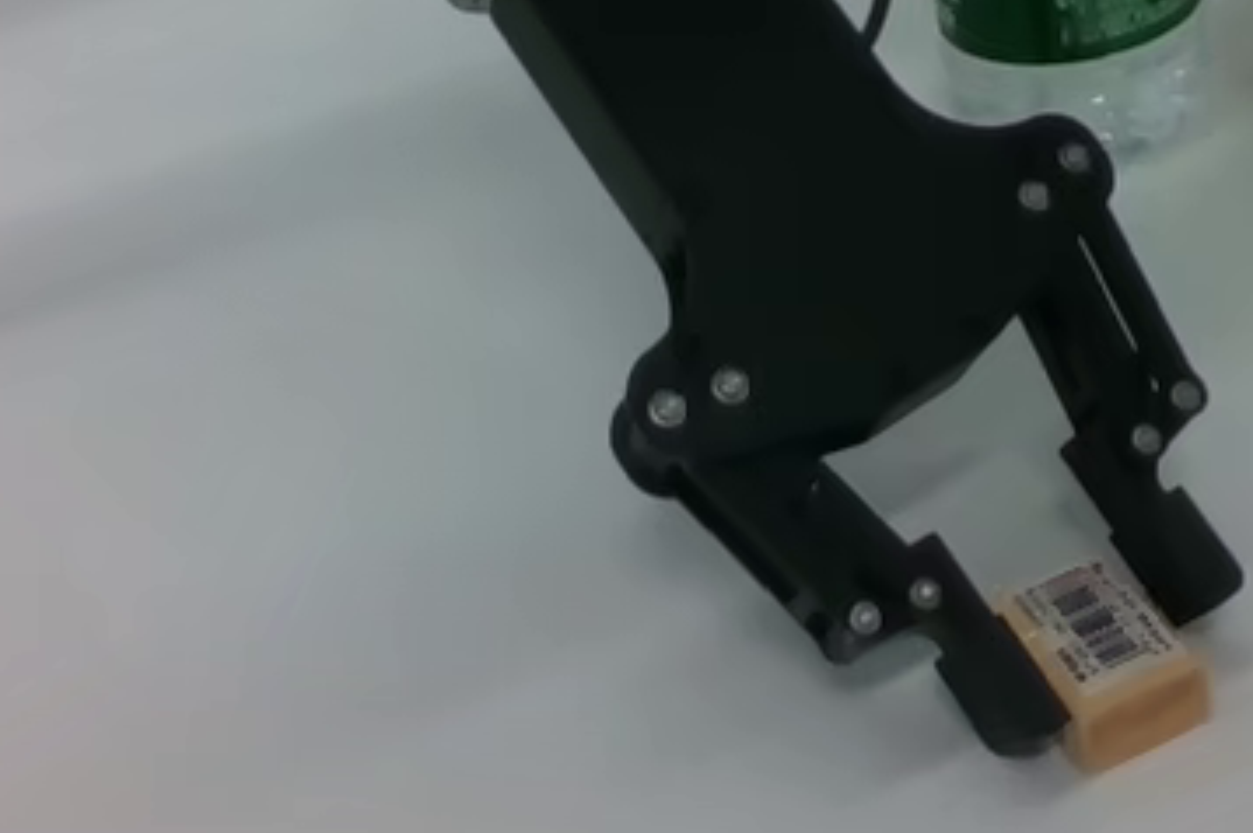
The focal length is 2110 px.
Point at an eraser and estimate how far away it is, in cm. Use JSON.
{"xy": [1111, 656], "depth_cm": 31.7}
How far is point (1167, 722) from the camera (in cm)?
31.6
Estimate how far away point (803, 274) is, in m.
0.30
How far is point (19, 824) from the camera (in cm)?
34.5
